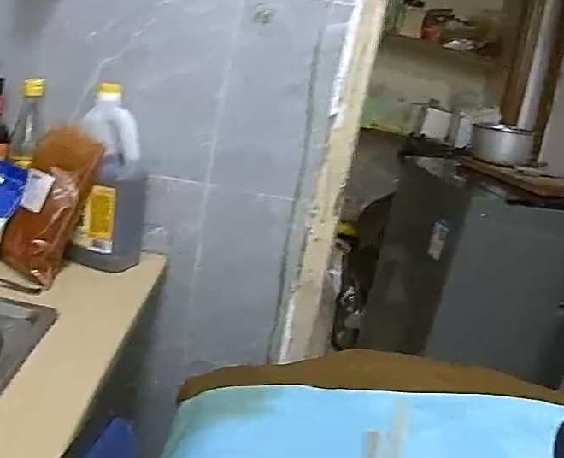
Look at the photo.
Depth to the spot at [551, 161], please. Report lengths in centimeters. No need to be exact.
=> about 169 cm
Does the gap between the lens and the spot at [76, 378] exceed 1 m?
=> no
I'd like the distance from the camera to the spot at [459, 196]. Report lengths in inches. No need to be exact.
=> about 47 in
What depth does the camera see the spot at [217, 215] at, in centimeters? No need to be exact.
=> about 79 cm
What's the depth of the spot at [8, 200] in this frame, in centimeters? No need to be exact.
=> about 65 cm
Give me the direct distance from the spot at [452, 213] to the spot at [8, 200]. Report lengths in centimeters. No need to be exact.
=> about 97 cm
